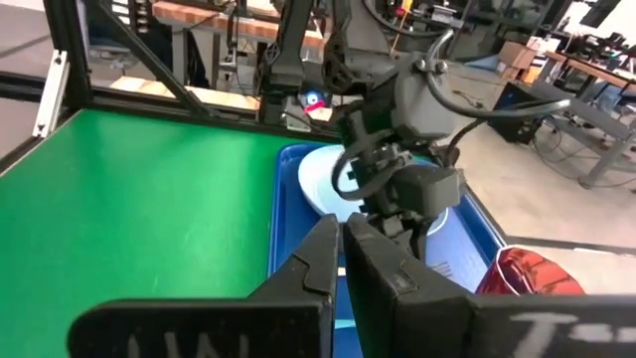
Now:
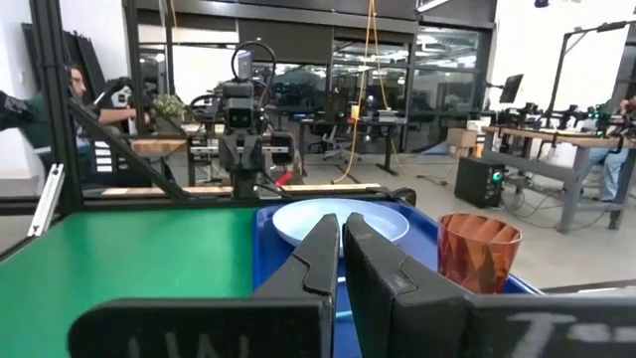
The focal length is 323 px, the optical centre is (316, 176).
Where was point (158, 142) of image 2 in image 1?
[182, 10]
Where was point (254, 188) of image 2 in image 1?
[283, 115]
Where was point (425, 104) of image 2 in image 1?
[488, 2]
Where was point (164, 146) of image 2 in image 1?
[188, 16]
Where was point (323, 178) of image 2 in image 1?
hidden
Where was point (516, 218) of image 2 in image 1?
[542, 160]
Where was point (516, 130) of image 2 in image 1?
[585, 65]
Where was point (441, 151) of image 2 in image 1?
[488, 66]
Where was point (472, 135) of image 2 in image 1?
[529, 55]
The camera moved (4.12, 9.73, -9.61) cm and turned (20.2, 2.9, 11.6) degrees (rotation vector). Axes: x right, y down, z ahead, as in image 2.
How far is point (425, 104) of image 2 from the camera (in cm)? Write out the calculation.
In image 1: (488, 2)
Lens distortion: small
With the camera's turn undone = (488, 2) rotated by (-20.2, -2.9, -11.6) degrees = (426, 107)
Disparity in y = 107 - 104 = 3 px, too small to triangulate
Estimated depth ≈ 520.9 cm
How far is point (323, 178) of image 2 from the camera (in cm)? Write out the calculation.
In image 1: hidden, so can't triangulate
Estimated depth ≈ 374.6 cm
